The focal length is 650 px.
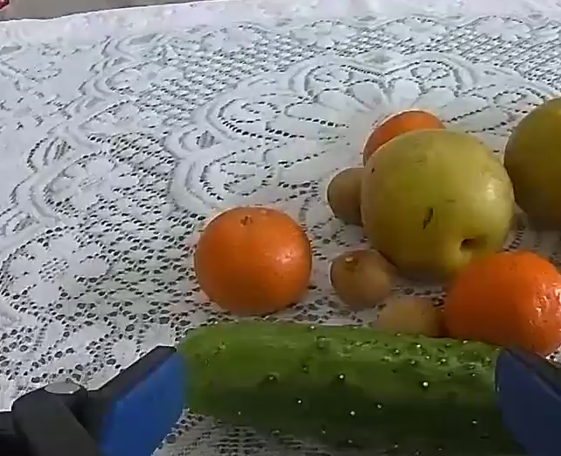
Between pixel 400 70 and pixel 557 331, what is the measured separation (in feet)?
0.924

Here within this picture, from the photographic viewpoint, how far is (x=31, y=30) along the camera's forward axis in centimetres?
60.1

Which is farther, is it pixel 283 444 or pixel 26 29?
pixel 26 29

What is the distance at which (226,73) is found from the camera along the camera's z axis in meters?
0.471

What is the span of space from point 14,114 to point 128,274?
222 millimetres

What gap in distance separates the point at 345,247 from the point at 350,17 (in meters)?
0.310

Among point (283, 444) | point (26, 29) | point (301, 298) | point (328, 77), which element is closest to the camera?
point (283, 444)

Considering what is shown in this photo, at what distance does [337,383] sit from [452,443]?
0.040 metres

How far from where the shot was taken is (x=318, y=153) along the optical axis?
0.369 m

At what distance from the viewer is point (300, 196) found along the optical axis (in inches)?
13.22

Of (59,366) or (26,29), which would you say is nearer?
(59,366)

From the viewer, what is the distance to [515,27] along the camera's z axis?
510 mm

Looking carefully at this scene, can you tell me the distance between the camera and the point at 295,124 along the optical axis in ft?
1.296

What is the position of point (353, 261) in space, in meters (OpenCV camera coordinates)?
(0.029, 0.013, 0.262)

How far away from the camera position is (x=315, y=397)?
198 millimetres

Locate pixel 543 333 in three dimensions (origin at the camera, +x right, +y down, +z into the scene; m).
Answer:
(0.088, 0.036, 0.206)

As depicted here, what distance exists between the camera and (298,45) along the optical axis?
0.504 meters

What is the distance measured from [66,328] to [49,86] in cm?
27.5

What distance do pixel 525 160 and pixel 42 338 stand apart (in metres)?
0.226

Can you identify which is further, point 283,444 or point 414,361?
point 283,444

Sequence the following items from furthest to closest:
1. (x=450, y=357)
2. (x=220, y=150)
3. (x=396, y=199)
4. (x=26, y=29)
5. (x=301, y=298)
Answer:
(x=26, y=29) > (x=220, y=150) > (x=301, y=298) > (x=396, y=199) > (x=450, y=357)

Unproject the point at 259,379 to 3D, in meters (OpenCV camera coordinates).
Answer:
(-0.007, 0.048, 0.203)

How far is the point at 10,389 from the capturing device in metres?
0.245
